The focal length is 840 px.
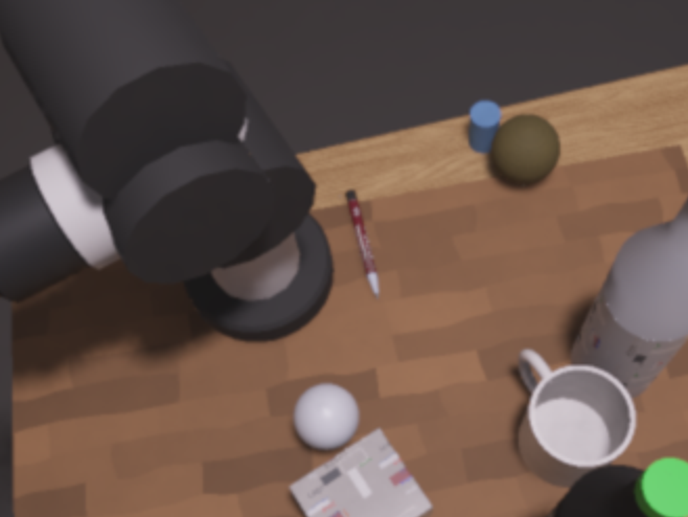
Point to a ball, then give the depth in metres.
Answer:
(525,149), 0.784 metres

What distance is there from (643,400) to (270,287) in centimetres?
34.8

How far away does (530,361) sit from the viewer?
0.681 metres

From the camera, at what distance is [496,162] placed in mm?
808

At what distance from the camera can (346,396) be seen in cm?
70.6

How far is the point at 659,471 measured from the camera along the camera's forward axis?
40.9 cm

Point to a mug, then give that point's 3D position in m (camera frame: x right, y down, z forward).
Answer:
[571, 421], at (0.202, 0.144, 0.721)

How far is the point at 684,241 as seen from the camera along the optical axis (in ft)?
1.695

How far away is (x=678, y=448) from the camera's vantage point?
0.705m

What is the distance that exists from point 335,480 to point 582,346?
23.8 cm

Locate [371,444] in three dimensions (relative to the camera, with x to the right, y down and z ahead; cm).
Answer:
(2.4, 15.7, 69.3)

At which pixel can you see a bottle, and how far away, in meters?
(661, 285), 0.549 meters

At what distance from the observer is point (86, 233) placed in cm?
53.3

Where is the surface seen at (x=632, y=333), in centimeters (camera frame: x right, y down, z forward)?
(21.2, 5.5, 60.0)

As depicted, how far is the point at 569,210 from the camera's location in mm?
820

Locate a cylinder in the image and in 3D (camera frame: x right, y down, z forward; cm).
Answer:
(484,126), at (13.7, -12.6, 81.9)
